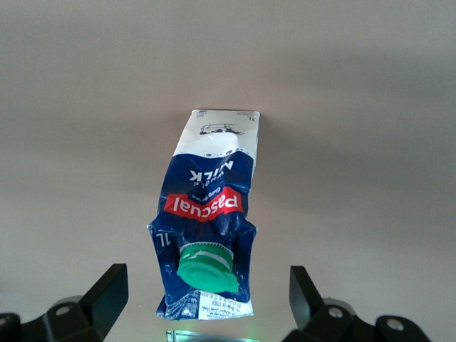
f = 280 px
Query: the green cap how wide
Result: roughly 0.028m
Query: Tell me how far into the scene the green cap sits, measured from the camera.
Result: roughly 0.144m
